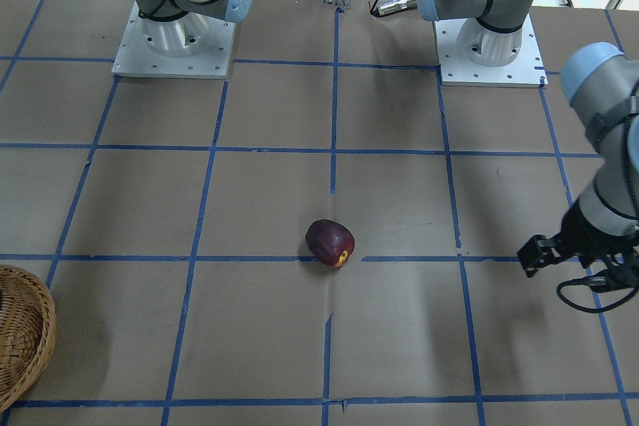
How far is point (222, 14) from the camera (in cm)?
92.1
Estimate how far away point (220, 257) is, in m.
0.843
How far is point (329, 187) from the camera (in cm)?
93.1
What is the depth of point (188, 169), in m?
0.935
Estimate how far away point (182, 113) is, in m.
0.998
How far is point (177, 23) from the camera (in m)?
1.015
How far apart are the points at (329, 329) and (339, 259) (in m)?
0.119
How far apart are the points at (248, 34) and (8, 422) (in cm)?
88.5
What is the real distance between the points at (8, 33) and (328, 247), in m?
0.957
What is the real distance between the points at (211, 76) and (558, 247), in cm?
81.5
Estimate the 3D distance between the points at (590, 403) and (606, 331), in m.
0.127
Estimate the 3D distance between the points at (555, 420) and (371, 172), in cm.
53.9
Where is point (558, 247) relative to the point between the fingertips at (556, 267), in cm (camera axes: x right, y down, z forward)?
-3.3, -4.2, -9.1
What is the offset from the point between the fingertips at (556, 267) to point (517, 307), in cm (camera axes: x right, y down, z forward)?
-2.2, 9.0, 11.6
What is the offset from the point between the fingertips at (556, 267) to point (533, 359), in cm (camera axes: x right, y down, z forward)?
-1.0, 16.6, 7.0
